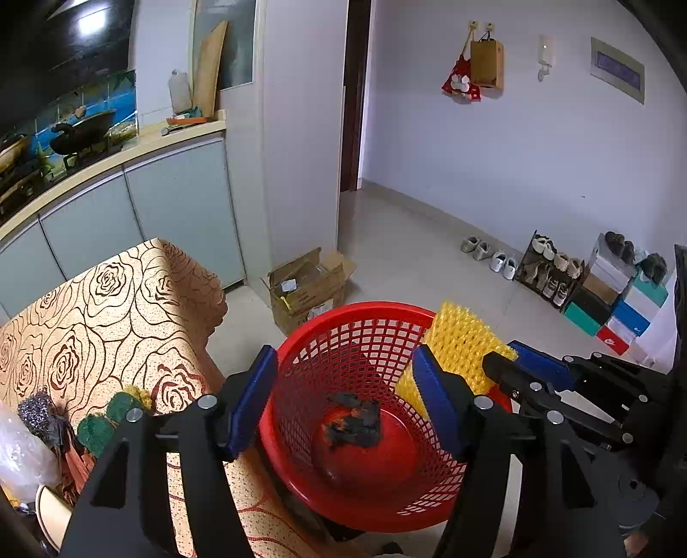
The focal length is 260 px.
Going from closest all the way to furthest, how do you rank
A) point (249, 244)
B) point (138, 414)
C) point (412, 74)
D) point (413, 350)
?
point (138, 414), point (413, 350), point (249, 244), point (412, 74)

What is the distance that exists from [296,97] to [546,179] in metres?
1.442

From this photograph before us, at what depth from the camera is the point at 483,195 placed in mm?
1529

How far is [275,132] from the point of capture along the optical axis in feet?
2.119

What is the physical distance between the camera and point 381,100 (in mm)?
1685

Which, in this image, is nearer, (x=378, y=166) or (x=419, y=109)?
(x=419, y=109)

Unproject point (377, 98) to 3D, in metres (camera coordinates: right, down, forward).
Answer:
(0.272, -1.469, 1.703)

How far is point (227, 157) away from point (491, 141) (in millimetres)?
1495

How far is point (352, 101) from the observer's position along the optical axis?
5.589 ft

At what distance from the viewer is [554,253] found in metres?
1.171

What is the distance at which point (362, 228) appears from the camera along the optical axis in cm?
171.4

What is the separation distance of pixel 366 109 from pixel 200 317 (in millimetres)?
2071

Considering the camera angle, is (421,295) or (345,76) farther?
(345,76)

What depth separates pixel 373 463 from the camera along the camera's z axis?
27.9 centimetres

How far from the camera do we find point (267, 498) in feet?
0.392

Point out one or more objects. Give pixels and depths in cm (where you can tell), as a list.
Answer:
- red basket [434, 500]: 14.9 cm
- table [107, 308]

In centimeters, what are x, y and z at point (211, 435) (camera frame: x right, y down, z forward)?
(-3.8, 4.3, 6.1)

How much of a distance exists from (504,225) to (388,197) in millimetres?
978
